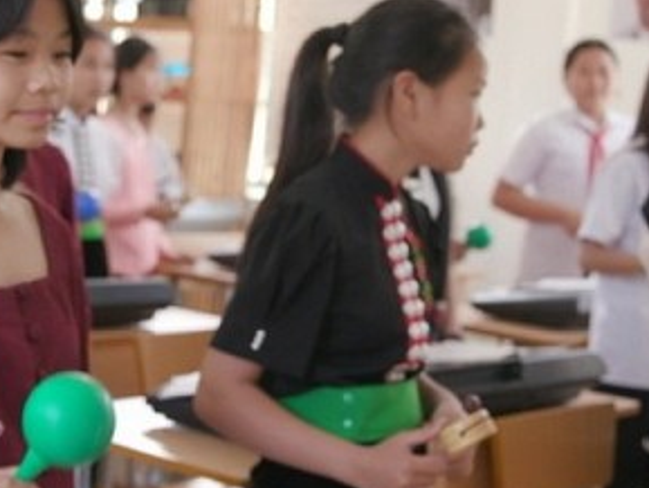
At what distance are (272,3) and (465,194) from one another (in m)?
1.68

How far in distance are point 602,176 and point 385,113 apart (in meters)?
1.99

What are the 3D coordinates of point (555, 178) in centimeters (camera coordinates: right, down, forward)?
(78, -22, 546)

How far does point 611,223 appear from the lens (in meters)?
3.90

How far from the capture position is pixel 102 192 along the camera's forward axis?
17.3 feet

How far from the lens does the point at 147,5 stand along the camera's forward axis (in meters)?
8.74

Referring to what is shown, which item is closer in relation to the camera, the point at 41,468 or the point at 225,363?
the point at 41,468

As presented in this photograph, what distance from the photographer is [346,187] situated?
2.04 meters

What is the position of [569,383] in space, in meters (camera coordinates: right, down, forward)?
(0.49, 0.28, 3.25)

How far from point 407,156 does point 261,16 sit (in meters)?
6.59

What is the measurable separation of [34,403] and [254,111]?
24.2 feet

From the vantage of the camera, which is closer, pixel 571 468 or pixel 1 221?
pixel 1 221

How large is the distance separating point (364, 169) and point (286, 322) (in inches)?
9.1

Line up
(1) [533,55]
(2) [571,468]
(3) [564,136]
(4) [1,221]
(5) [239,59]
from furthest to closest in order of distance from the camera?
(5) [239,59] → (1) [533,55] → (3) [564,136] → (2) [571,468] → (4) [1,221]

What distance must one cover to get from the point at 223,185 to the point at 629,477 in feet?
17.1

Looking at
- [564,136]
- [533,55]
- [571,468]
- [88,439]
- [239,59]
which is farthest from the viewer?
[239,59]

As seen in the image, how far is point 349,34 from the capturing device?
2.12 meters

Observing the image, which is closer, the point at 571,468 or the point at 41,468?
the point at 41,468

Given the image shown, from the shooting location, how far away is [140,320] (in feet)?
13.2

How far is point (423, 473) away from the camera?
1890mm

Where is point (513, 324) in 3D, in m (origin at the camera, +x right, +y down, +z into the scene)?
(0.59, 0.25, 5.14)

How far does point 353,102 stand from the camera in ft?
6.79

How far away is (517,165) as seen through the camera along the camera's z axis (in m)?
5.50
